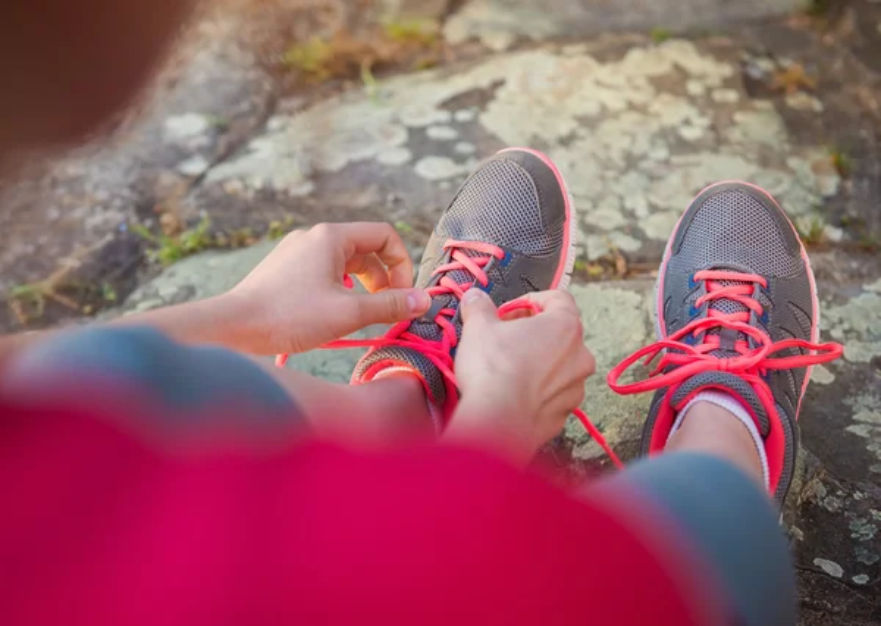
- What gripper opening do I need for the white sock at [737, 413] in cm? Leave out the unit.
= 7.5
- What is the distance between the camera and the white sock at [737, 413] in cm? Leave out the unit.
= 80.7
